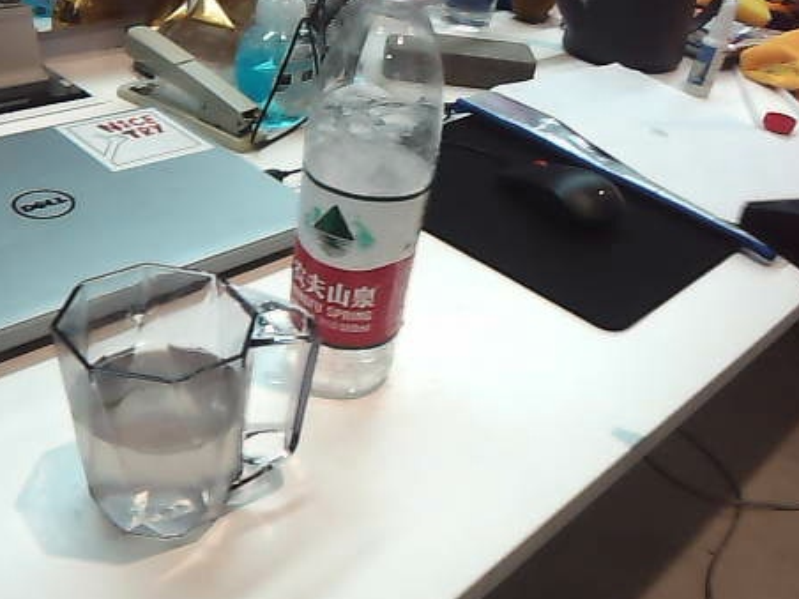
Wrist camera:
If this photo were flipped vertically, top to bottom, would the mug seen at <170, 398> be on the left or right side of the bottle seen at <366, 184>? Answer: Left
Which direction, left or right as seen by the camera, moves the mug seen at <170, 398> horizontally farther from the bottle seen at <366, 184>? Answer: Left
